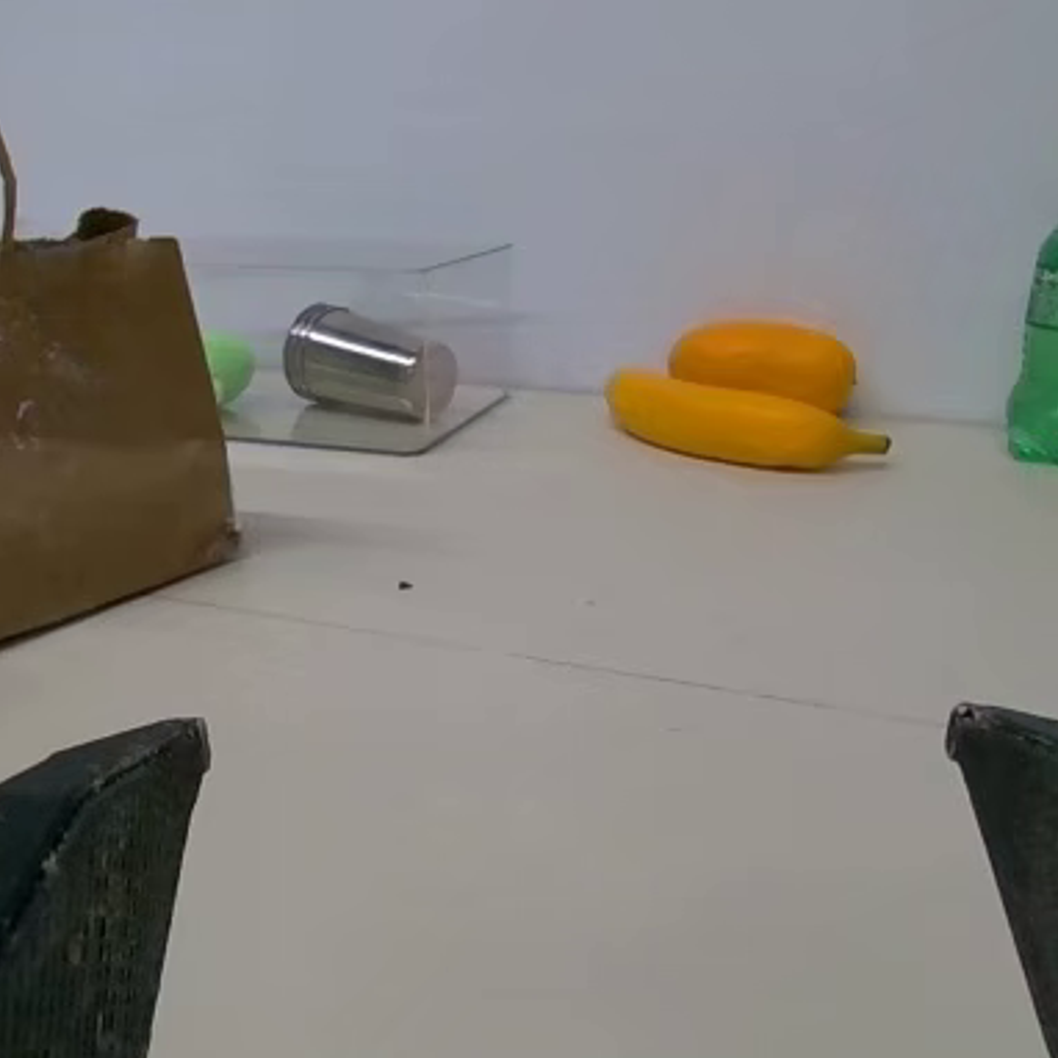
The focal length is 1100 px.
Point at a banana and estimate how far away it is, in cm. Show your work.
Pixel: (738, 427)
Edges: (607, 401), (876, 453)
Apparent span = sqrt((876 - 607)^2 + (453 - 401)^2) = 274 px
Real span ≈ 15.2 cm
Distance = focal length * real span / apparent span = 1100 * 15.2 / 274 = 61.0 cm
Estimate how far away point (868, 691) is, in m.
0.341
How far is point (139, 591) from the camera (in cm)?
41.3
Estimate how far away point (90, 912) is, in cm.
7.5
